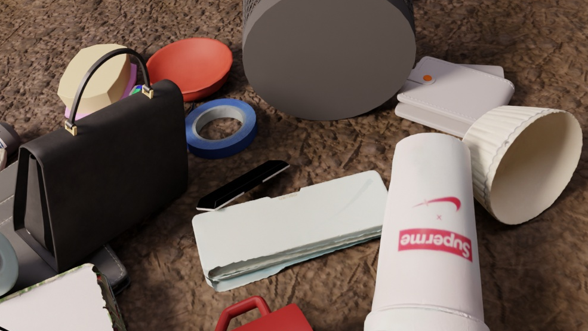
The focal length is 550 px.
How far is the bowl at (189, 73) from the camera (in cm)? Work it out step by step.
Opposite edges: (146, 62), (232, 62)
True size ≈ 11.8 cm
Size in the image = 232 - 146 = 86 px
Distance from the camera = focal length × true size / size in the image = 550 × 11.8 / 86 = 75.5 cm
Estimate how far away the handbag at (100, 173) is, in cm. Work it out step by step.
Opposite edges: (175, 84), (33, 251)
True size ≈ 20.9 cm
Size in the image = √((175 - 33)² + (251 - 84)²) = 219 px
Distance from the camera = focal length × true size / size in the image = 550 × 20.9 / 219 = 52.5 cm
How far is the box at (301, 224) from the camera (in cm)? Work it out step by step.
Opposite edges: (198, 255), (385, 203)
True size ≈ 19.3 cm
Size in the image = √((385 - 198)² + (255 - 203)²) = 194 px
Distance from the camera = focal length × true size / size in the image = 550 × 19.3 / 194 = 54.7 cm
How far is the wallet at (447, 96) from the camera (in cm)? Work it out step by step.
Opposite edges: (400, 89), (507, 104)
True size ≈ 12.8 cm
Size in the image = √((507 - 400)² + (104 - 89)²) = 108 px
Distance from the camera = focal length × true size / size in the image = 550 × 12.8 / 108 = 65.2 cm
